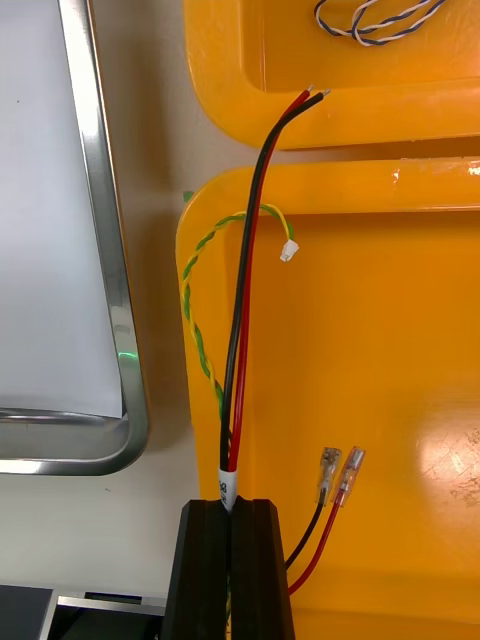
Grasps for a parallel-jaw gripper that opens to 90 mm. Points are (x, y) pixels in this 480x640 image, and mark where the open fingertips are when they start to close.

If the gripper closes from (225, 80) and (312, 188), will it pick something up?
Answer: Yes

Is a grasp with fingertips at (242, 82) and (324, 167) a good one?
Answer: Yes

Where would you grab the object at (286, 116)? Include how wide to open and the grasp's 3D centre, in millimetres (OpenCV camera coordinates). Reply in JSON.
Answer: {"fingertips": [[225, 63], [340, 184]], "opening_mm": 46, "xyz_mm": [15, -55, 111]}

